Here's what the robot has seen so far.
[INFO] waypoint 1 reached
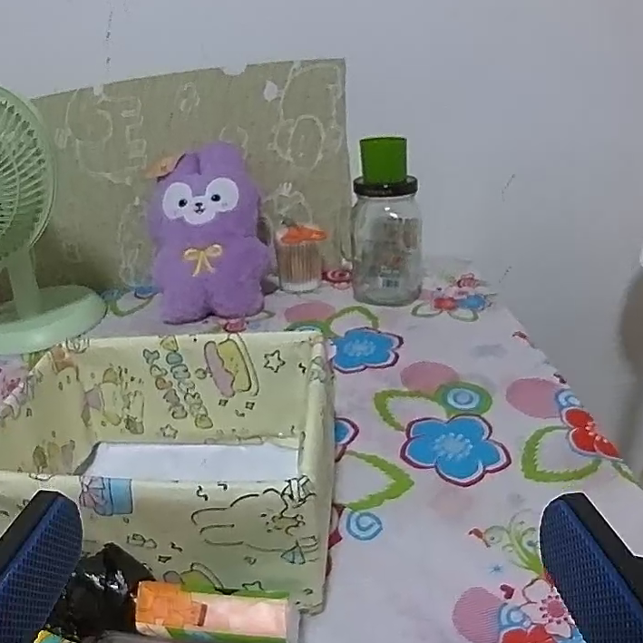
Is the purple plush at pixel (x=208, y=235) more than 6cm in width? Yep
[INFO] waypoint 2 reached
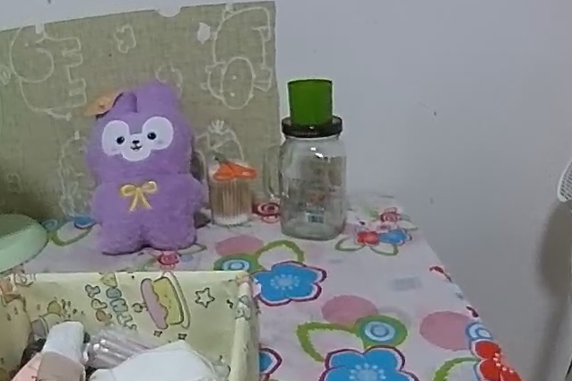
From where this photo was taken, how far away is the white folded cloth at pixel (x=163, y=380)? Around 32.1cm
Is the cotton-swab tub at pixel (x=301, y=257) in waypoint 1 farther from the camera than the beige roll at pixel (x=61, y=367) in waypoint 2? Yep
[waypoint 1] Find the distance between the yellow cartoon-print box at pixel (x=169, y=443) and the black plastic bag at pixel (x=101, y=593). Around 17.0cm
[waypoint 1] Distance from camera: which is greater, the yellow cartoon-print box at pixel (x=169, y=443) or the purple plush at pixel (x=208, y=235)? The purple plush
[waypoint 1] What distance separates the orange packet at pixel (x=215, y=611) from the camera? Around 22.5cm
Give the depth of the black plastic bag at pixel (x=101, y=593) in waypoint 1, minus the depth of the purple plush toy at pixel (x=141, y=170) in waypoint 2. -41.2cm
